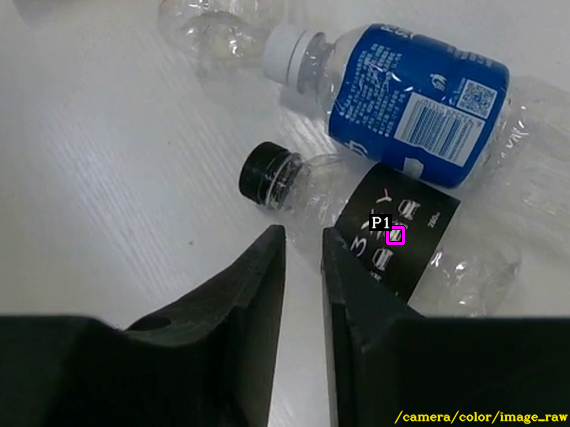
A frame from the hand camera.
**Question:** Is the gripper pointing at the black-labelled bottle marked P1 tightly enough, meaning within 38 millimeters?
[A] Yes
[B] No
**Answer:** B

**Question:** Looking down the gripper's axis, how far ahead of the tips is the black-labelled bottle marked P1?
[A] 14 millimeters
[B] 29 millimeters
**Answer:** B

